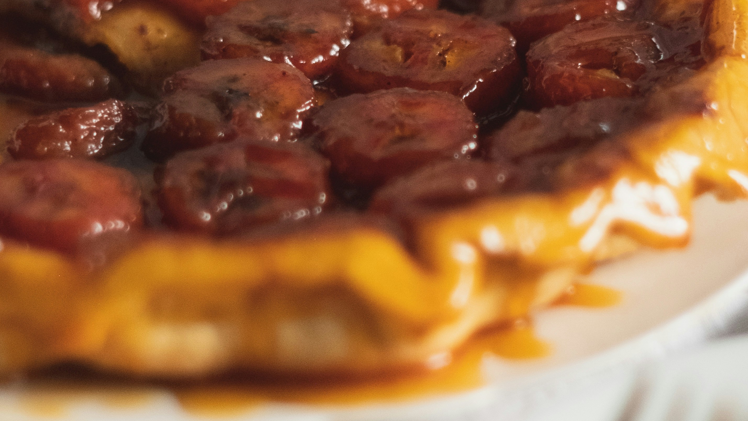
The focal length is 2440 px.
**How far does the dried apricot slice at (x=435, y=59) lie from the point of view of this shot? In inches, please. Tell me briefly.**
I'd say 19.6 inches.

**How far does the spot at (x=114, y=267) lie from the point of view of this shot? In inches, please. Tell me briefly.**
I'd say 17.3 inches.

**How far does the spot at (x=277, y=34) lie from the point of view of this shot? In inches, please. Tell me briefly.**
I'd say 19.9 inches.

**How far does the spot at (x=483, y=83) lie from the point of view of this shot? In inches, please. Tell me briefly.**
I'd say 19.4 inches.

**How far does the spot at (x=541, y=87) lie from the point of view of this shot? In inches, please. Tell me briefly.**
I'd say 19.3 inches.

